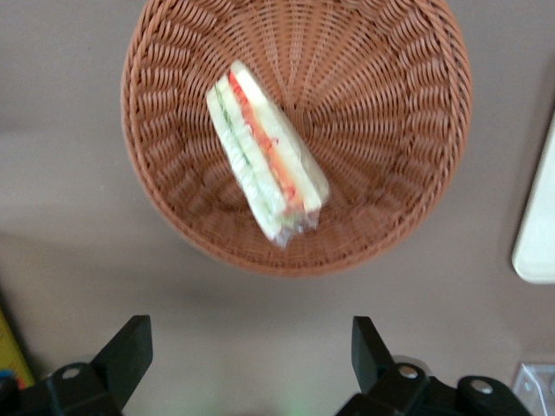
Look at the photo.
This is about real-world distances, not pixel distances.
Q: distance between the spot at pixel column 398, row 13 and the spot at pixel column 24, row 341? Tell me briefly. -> Roughly 60.3 cm in a straight line.
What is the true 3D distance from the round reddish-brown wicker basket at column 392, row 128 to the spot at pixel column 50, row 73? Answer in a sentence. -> They're about 32.9 cm apart.
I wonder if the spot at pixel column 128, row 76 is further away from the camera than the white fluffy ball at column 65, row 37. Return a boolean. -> I'd need a view that shows the white fluffy ball, and this one doesn't.
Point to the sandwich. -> column 264, row 164
